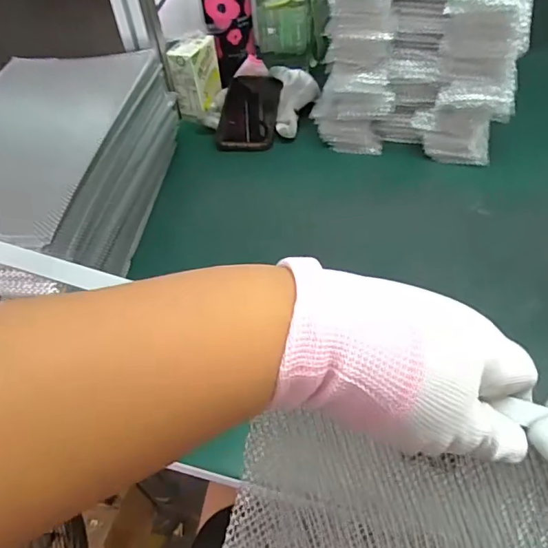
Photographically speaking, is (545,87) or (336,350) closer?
(336,350)

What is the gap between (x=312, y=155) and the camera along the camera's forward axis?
2.226 ft

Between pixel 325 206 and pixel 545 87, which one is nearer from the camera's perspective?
pixel 325 206

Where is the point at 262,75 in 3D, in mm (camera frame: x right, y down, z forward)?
(-18, -313, 767)

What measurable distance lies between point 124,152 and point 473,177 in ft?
1.41

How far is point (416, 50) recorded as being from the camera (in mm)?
569

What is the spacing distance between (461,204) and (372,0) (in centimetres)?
24.8

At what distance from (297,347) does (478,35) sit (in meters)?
0.51

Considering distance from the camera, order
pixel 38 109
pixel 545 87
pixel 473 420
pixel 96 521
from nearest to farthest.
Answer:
1. pixel 473 420
2. pixel 38 109
3. pixel 545 87
4. pixel 96 521

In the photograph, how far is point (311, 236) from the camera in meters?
0.62

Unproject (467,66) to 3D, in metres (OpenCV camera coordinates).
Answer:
(0.219, -0.236, 0.553)

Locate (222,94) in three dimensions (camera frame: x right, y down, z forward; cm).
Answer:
(-7.9, -27.6, 74.8)

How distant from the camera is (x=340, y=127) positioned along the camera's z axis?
654 mm

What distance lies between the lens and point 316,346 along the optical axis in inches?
6.65

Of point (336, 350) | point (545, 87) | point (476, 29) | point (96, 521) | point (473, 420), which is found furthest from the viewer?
point (96, 521)

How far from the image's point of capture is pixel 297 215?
635 mm

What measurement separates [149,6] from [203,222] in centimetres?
29.0

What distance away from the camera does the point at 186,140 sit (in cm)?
70.2

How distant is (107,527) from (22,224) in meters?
0.65

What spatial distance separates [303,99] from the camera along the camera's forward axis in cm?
70.8

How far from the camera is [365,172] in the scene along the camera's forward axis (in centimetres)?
65.2

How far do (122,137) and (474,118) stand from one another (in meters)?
0.41

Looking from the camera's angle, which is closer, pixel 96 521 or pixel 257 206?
pixel 257 206
